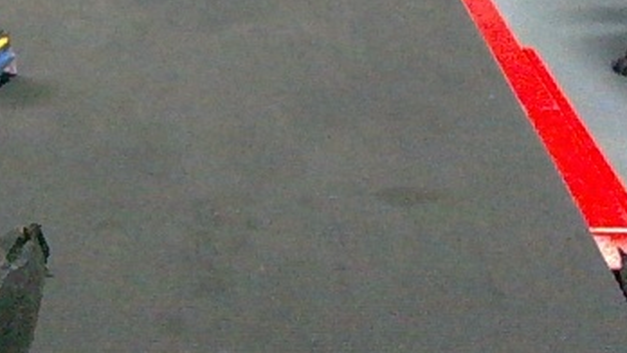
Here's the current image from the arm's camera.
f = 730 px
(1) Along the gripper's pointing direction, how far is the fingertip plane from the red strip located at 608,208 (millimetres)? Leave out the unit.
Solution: 274
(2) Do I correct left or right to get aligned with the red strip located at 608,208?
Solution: right
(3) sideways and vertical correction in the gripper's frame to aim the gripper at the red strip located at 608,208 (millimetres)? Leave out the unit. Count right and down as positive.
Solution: [197, 219]
